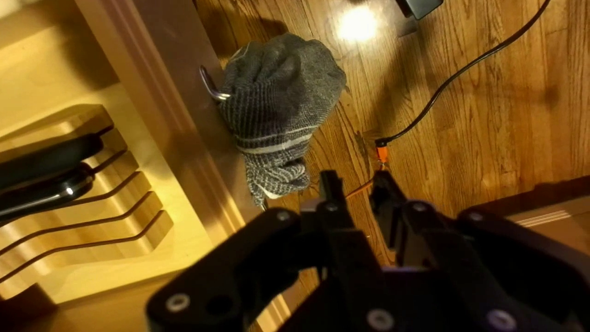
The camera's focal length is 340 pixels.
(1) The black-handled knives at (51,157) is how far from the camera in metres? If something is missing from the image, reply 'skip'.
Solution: 0.250 metres.
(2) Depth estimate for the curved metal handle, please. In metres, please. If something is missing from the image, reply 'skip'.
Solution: 0.241 metres.
